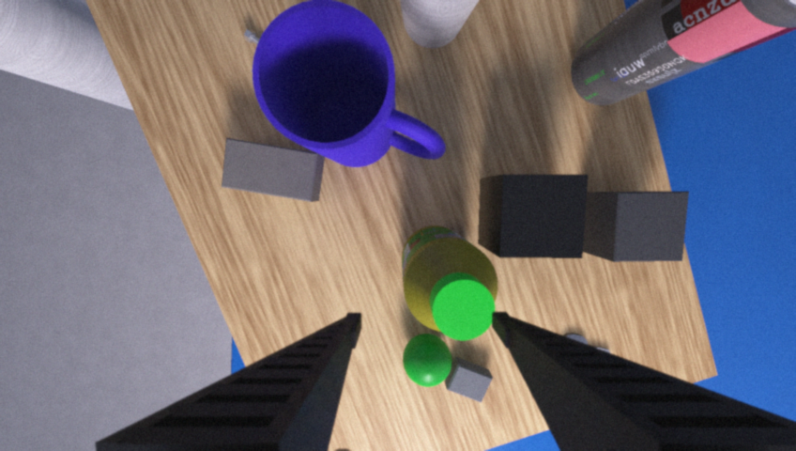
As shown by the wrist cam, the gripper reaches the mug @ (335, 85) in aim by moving up.
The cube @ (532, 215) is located 11.8 cm from the end effector's fingertips.
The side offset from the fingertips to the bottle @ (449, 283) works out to 1.2 cm to the right.
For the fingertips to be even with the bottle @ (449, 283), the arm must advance 2.3 cm.
